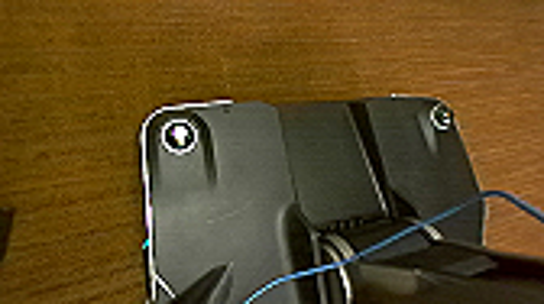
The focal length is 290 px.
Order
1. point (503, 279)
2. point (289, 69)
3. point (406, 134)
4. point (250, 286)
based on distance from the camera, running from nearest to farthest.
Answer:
1. point (503, 279)
2. point (250, 286)
3. point (406, 134)
4. point (289, 69)

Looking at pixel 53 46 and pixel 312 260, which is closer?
pixel 312 260

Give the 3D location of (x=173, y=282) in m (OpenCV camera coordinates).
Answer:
(-0.137, 0.182, 0.407)

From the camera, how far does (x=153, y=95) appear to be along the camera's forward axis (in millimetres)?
645

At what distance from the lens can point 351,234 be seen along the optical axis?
0.42 metres

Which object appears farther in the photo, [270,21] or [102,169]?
[270,21]

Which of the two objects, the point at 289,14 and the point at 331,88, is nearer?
the point at 331,88

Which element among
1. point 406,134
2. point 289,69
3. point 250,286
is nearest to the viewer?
point 250,286

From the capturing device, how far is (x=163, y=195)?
0.43m

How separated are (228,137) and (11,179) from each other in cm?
54.7

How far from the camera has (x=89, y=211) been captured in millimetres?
608

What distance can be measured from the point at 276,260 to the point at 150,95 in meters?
0.45

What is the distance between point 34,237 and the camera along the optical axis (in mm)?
607

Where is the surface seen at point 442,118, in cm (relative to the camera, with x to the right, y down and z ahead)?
(36.7, -7.4, 63.2)

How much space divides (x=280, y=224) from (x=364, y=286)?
14.8cm

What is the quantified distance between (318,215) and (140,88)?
488 mm

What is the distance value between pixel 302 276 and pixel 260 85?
17.63 inches

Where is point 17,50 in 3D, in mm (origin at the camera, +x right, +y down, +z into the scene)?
(-620, -250, 716)

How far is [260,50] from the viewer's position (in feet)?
2.81

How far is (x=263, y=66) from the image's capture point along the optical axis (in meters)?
0.77

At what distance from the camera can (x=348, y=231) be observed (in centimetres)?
44.1

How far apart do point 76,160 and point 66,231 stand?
0.16 m

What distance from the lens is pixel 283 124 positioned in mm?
574
